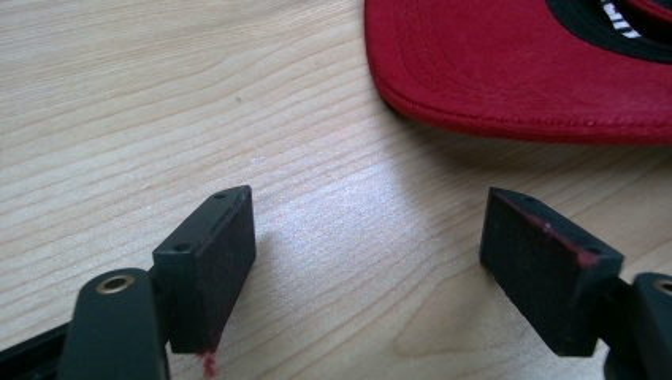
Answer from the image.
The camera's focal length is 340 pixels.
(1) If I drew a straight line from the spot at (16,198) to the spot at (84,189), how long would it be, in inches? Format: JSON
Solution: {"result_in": 0.9}
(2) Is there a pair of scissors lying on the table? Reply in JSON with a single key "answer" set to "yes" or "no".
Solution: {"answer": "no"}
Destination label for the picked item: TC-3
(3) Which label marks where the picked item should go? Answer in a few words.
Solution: Label TC-3
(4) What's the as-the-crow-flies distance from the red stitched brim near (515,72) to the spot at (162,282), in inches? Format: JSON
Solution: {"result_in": 5.5}
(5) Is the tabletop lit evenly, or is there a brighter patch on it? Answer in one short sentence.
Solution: There is a brighter patch of reflected light near the middle of the tabletop.
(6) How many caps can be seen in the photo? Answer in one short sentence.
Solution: There is one cap in the photo.
